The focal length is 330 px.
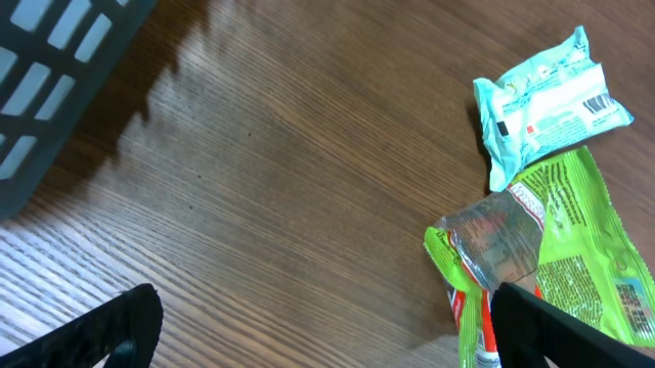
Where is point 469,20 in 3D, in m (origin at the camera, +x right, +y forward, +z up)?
(0.109, 0.255, 0.127)

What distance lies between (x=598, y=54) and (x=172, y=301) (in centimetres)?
38.2

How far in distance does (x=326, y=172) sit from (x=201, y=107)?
0.325ft

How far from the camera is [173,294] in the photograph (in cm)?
23.1

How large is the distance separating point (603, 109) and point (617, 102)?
19 mm

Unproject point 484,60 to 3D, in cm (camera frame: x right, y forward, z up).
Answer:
(12.1, 25.7, 9.7)

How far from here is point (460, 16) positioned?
0.833 ft

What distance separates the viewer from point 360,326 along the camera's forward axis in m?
0.248

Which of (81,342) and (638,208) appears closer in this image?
(81,342)

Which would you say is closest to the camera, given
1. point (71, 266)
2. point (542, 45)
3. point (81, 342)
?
point (81, 342)

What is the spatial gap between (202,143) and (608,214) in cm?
29.1

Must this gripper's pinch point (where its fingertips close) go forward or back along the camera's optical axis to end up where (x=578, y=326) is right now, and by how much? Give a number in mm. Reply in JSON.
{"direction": "back", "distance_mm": 27}

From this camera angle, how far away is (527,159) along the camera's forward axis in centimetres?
23.3

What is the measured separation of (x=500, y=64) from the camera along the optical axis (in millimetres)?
259

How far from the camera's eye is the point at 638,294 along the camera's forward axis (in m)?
0.227

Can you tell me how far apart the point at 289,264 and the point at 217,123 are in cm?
11.2

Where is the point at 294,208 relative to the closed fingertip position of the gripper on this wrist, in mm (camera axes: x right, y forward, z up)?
(-24, 145, 17)

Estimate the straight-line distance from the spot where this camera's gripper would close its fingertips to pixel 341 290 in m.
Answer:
0.157

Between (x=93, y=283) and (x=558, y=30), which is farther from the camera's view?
(x=558, y=30)

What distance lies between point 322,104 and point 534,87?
14.8 centimetres

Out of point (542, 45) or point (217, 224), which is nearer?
point (217, 224)

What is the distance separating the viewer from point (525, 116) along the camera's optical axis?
225 millimetres

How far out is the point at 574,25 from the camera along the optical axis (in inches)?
10.47

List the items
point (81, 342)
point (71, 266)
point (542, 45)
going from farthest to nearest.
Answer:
point (542, 45)
point (71, 266)
point (81, 342)

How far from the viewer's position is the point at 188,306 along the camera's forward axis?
0.762 feet

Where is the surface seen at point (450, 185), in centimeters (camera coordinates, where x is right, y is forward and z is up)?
(9.3, 25.5, 0.0)

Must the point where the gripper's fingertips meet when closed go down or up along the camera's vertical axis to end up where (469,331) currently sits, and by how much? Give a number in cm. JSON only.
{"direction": "down", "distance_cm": 5.9}
